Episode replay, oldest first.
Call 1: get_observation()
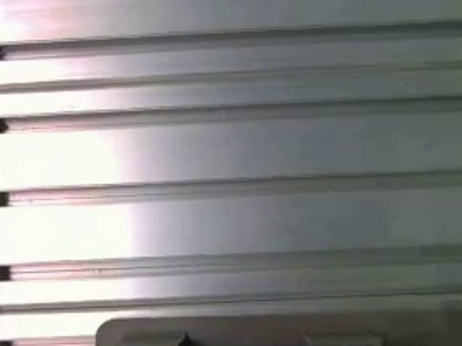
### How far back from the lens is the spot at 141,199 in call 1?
The depth is 13.7 inches.

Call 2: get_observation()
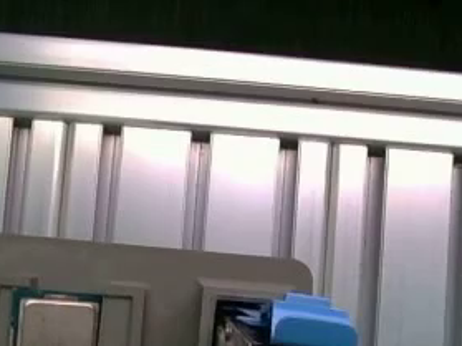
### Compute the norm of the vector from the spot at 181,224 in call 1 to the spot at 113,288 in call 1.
Around 1.9 inches.

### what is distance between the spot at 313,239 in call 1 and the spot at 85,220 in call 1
It's about 4.8 inches.

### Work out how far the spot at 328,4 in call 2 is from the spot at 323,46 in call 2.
3.0 inches

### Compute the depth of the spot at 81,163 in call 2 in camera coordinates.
Maybe 11.4 inches.

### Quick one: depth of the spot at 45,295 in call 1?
Approximately 13.5 inches.

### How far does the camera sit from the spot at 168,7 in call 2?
That's 44.8 inches.

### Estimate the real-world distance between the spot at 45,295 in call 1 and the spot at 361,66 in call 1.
My estimate is 8.1 inches.

